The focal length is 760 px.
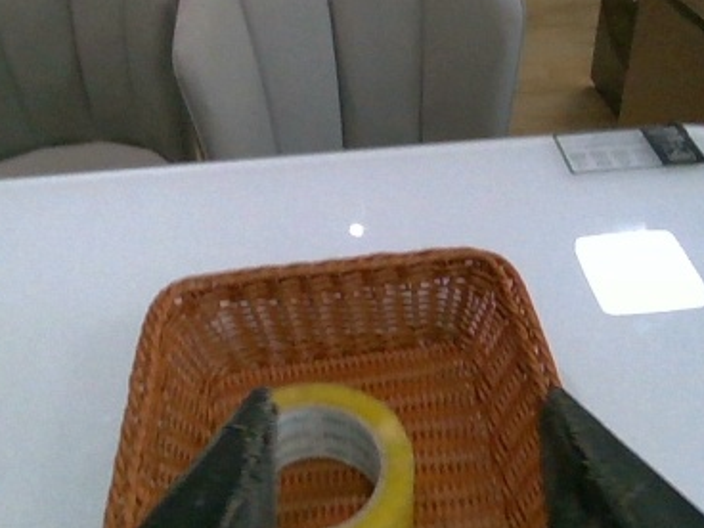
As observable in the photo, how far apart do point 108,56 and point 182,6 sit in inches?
14.54

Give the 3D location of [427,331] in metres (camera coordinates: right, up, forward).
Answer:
(0.052, -0.047, 0.532)

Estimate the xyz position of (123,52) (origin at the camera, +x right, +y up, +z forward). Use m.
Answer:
(-0.385, 0.356, 1.262)

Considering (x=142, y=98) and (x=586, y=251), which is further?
(x=142, y=98)

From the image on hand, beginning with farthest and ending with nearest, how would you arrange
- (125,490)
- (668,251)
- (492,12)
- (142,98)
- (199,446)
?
(142,98) → (492,12) → (668,251) → (199,446) → (125,490)

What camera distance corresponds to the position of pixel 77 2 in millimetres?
1248

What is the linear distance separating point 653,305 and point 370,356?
225 millimetres

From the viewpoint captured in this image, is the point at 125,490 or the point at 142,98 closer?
the point at 125,490

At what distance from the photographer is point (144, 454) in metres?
0.421

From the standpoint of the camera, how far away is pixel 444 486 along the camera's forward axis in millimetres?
449

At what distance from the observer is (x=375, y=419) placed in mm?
421

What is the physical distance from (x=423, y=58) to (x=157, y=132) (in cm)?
50.6

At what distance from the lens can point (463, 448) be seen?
1.536 feet

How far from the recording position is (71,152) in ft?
4.530

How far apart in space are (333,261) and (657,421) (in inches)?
9.21

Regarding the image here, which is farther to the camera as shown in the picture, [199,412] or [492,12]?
[492,12]

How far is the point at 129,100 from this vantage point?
131.5 centimetres

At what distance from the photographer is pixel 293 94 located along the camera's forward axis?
1.075 metres

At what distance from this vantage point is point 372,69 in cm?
106.1

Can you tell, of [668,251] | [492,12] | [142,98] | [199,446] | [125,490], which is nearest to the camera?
[125,490]

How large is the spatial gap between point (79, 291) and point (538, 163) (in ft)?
1.454

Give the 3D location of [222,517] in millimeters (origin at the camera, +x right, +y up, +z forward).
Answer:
(-13, -25, 75)

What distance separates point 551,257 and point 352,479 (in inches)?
10.83
